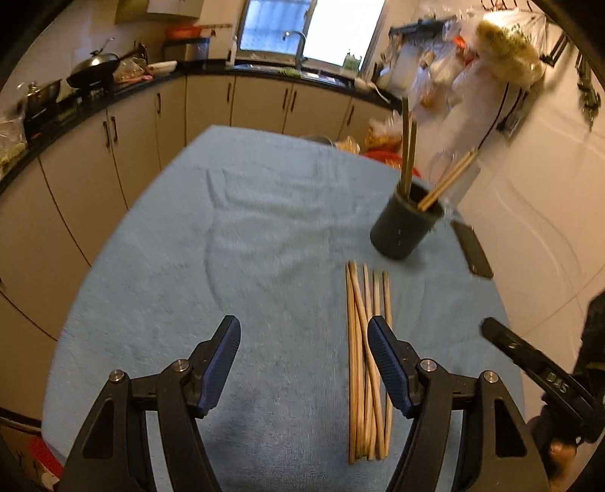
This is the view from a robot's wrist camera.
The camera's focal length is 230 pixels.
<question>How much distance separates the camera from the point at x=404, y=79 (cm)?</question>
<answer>Around 110 cm</answer>
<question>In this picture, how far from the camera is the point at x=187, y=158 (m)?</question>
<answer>Around 0.38 m</answer>
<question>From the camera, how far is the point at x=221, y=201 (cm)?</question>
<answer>Around 33 cm</answer>
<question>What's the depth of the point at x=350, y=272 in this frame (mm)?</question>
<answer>Around 296 mm</answer>
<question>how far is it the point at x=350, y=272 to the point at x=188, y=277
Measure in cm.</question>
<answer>Around 20 cm</answer>
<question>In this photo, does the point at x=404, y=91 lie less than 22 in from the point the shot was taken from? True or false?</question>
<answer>False</answer>
